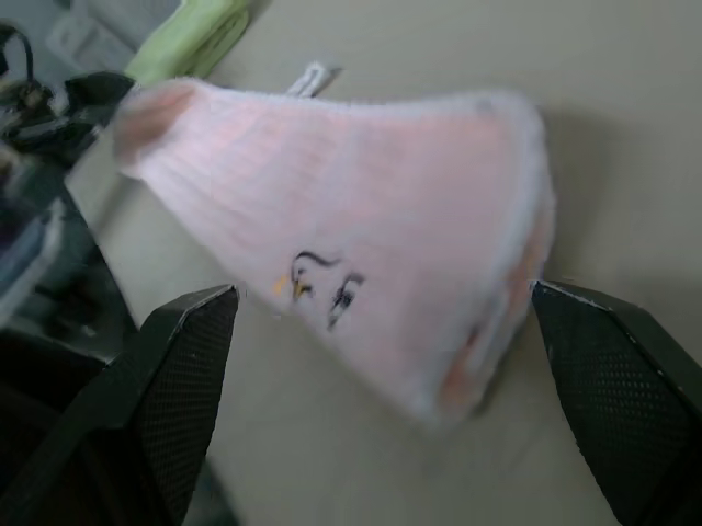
Out of point column 598, row 244 and point column 313, row 73, closest to the camera is point column 598, row 244.
Between point column 340, row 91 and point column 482, row 419, the one more in the foreground is point column 482, row 419.
The estimated distance from point column 611, row 326 to point column 598, row 244 is 0.059 meters.
The estimated depth of point column 658, row 408 from the camera is 0.061 meters.
The estimated depth of point column 576, row 422 from the camera is 0.081 meters.
A straight line from point column 576, row 422 to point column 482, row 419 would be 0.038 meters long.
Point column 611, row 326 has a depth from the camera of 0.071 meters.
